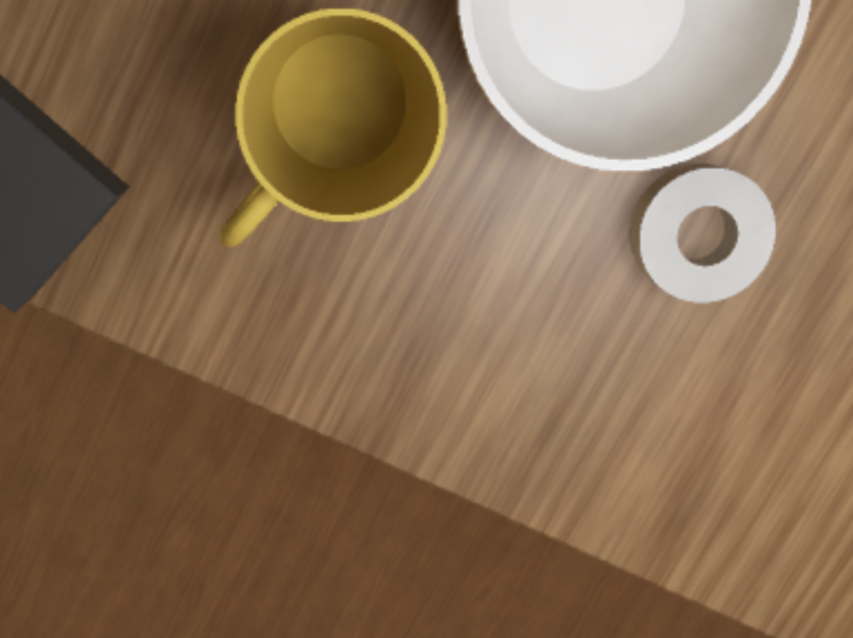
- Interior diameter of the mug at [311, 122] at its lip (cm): 8.0 centimeters
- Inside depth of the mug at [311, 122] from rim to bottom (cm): 10.7 centimeters
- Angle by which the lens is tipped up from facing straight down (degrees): 16 degrees
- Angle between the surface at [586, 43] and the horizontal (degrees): 0 degrees
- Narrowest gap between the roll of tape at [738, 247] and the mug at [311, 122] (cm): 12.6 centimeters
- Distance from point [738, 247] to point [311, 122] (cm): 23.0 centimeters
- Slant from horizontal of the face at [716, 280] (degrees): 0 degrees
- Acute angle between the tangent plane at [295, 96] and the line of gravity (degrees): 90 degrees
